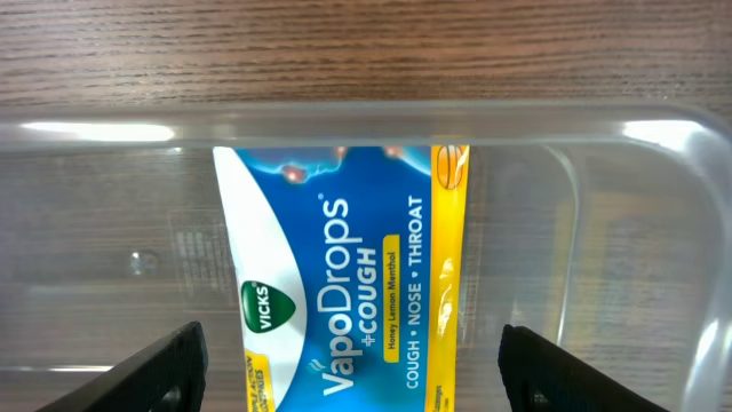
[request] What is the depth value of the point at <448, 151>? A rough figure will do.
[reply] About 0.12 meters.
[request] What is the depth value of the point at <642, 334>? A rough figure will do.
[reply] About 0.17 meters.
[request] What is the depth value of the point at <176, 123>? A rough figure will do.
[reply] About 0.15 meters.
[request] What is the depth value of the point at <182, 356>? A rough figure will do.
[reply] About 0.08 meters.
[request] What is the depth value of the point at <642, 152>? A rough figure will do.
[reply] About 0.15 meters.
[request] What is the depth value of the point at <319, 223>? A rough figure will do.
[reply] About 0.12 meters.
